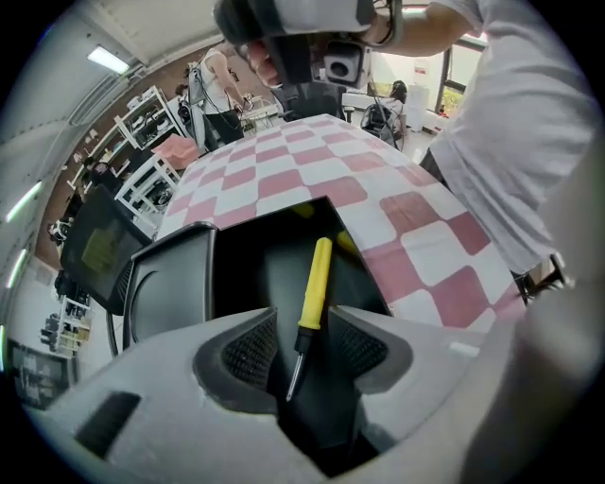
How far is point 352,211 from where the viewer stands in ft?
0.662

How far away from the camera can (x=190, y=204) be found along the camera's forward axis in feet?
0.988

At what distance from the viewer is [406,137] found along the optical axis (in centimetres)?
176.0

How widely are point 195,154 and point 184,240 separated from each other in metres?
3.711

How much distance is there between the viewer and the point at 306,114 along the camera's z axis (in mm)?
1193

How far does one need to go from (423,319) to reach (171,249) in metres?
0.285

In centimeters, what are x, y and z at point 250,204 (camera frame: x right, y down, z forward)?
(-9.5, -6.3, 25.0)

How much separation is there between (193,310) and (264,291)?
0.265 ft

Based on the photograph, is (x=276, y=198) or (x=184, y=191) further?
(x=184, y=191)

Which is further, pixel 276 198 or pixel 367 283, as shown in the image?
pixel 276 198

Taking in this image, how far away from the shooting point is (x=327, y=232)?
0.176m

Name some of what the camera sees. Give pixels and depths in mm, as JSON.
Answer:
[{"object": "screwdriver", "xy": [315, 284], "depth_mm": 137}]

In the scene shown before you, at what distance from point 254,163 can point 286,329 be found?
0.370 meters

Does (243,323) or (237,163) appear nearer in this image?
(243,323)

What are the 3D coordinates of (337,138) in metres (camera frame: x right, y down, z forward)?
(0.095, -0.272, 0.334)

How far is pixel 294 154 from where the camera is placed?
1.047 ft

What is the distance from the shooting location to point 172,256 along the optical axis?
0.398 feet

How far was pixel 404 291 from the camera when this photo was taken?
135 mm
